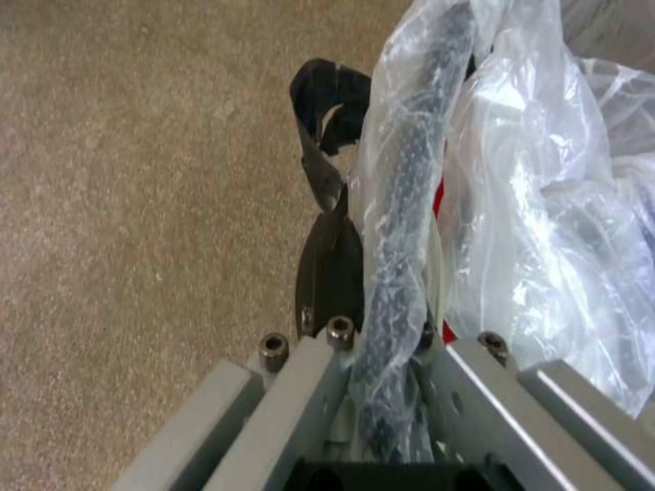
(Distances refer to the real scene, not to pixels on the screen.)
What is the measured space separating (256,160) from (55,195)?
21.1 cm

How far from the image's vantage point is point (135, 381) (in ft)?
1.056

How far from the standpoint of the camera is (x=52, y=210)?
1.127 ft

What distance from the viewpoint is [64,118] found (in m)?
0.368

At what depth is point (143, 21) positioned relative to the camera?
413mm

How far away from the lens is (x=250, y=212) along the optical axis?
38.6 centimetres

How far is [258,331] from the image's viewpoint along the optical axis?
1.169ft

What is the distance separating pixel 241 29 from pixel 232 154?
140 millimetres

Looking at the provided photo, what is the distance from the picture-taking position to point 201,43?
42.4 cm

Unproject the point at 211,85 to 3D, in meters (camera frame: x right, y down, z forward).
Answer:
(-0.141, -0.150, 0.414)

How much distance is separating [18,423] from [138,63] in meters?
0.308

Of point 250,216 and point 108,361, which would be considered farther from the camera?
point 250,216

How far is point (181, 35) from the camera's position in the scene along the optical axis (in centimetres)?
42.0

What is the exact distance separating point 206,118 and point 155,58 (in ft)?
0.284

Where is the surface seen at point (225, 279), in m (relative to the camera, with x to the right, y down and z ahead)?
(-0.108, 0.027, 0.363)

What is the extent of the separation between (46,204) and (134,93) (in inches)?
5.18

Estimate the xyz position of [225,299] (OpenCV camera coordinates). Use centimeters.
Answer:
(-10.7, 4.3, 35.8)

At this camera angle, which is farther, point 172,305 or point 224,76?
point 224,76

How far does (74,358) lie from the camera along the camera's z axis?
316 millimetres
